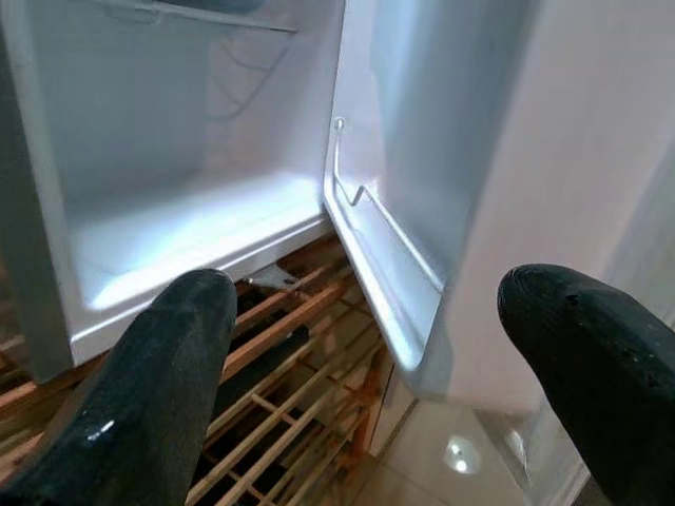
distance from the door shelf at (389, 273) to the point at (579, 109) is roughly 0.182 m
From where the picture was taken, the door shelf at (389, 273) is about 0.304 m away.
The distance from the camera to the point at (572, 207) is 0.153 m.
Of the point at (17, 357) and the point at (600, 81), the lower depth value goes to the point at (600, 81).
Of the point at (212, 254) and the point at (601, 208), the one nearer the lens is the point at (601, 208).
